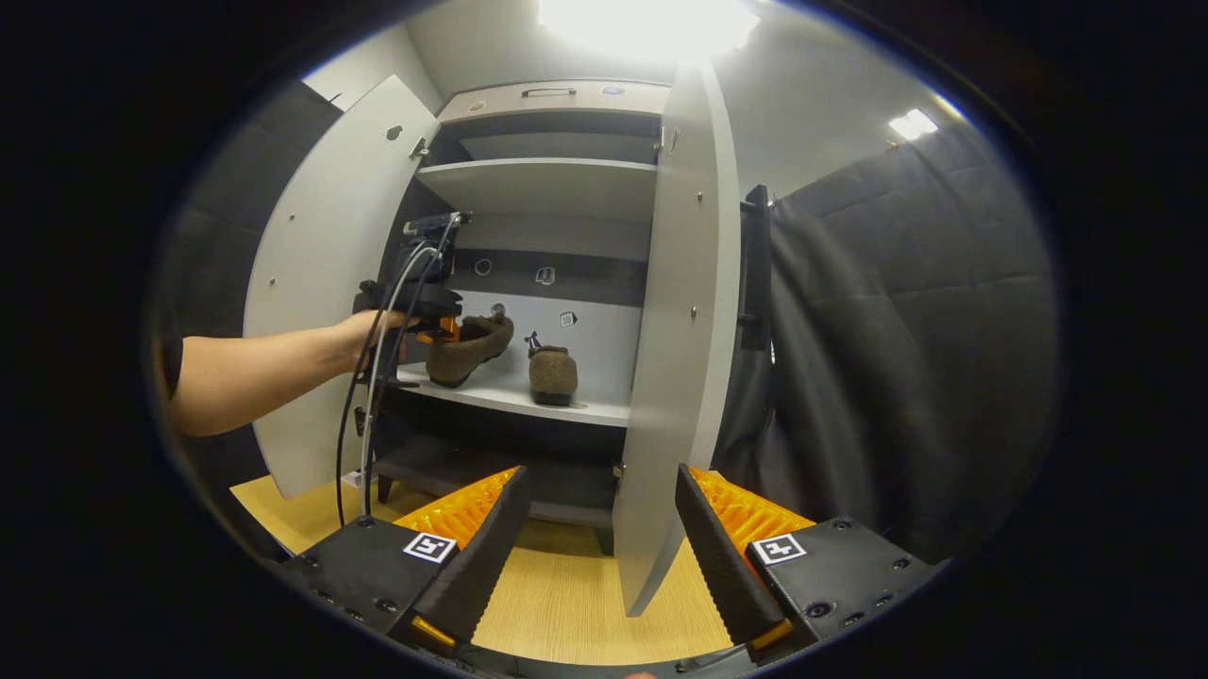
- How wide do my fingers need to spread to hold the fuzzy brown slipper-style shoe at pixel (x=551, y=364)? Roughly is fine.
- 72mm
